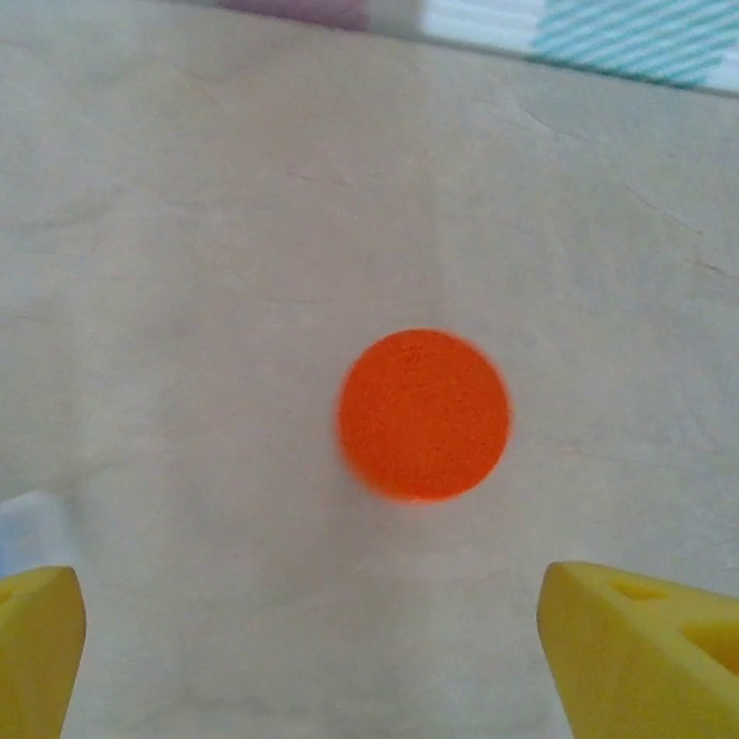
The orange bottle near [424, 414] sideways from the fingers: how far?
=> right: 3.3 centimetres
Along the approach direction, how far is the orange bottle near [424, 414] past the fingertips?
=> 8.6 centimetres
